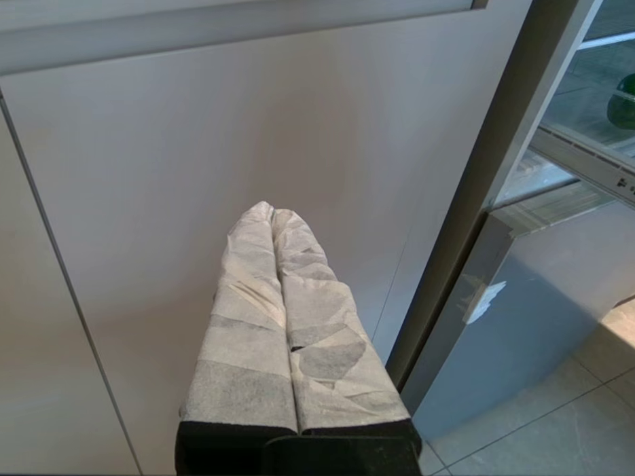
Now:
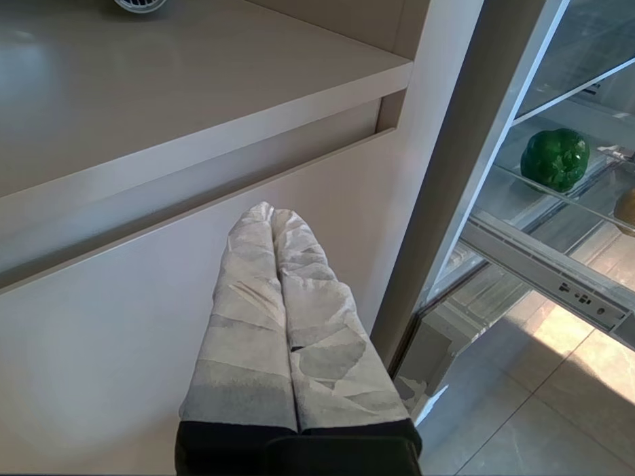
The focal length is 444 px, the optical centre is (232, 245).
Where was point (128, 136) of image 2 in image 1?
out of view
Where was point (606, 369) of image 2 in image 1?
out of view
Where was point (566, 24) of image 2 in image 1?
out of view
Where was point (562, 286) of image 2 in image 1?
[620, 182]
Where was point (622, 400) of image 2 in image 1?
out of view
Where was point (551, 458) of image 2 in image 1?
[614, 443]
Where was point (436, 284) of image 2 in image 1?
[505, 187]
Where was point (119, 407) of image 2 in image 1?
[259, 174]
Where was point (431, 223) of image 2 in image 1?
[507, 117]
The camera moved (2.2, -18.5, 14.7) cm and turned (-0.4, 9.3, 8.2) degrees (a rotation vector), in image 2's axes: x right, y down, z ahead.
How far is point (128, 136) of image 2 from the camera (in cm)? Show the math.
In image 1: out of view, so can't triangulate
Depth ≈ 21.0 cm
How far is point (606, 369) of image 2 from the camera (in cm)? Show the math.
In image 1: out of view, so can't triangulate
Depth ≈ 133.4 cm
